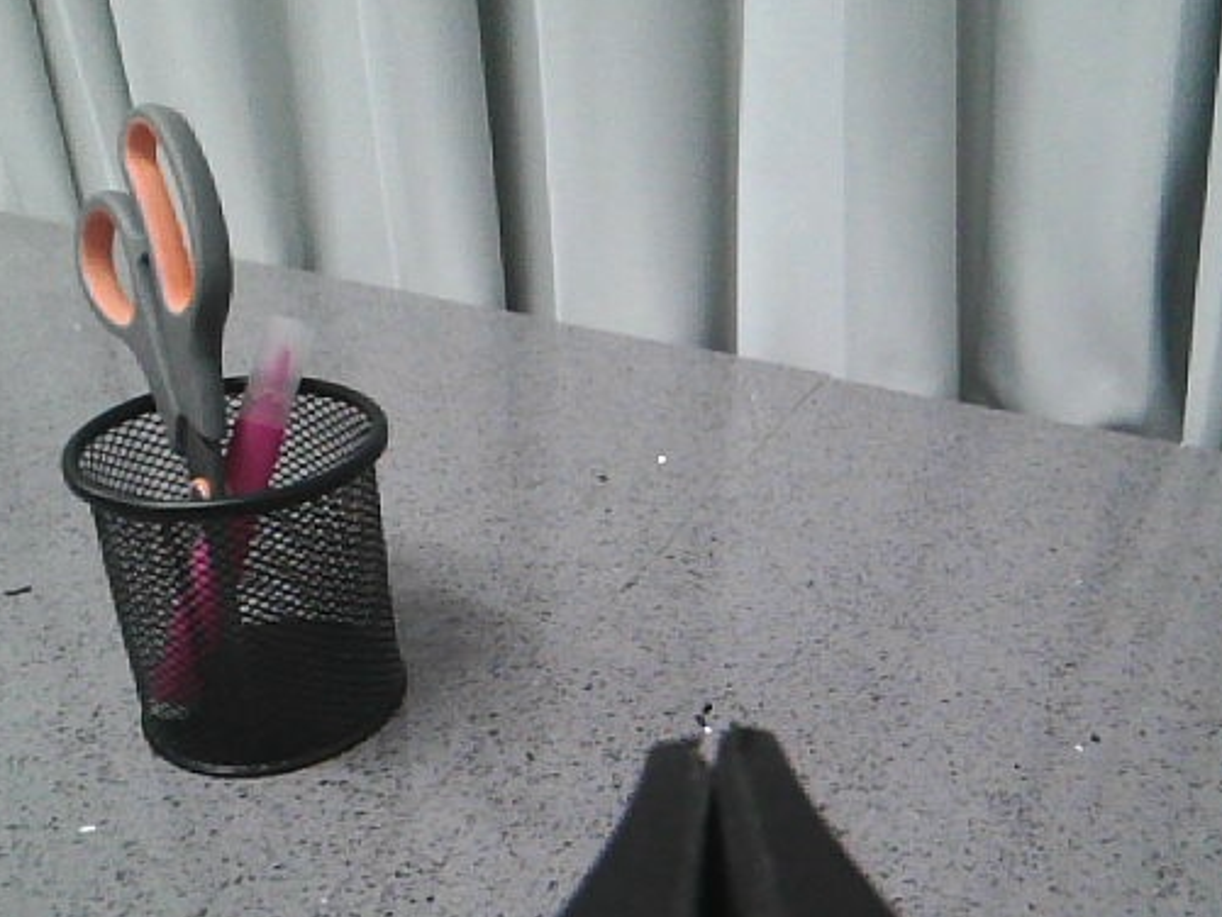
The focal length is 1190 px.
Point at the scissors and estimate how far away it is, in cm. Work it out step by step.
Location: (157, 240)
Opposite edges: (145, 105), (164, 424)
Size in pixels = √((164 − 145)² + (424 − 105)²) = 320 px
True size ≈ 9.3 cm
Depth = focal length × true size ÷ size in pixels = 1190 × 9.3 ÷ 320 = 34.6 cm
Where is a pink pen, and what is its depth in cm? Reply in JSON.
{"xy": [276, 379], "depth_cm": 37.4}
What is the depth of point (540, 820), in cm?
34.8
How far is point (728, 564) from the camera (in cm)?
48.1
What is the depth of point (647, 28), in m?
0.637
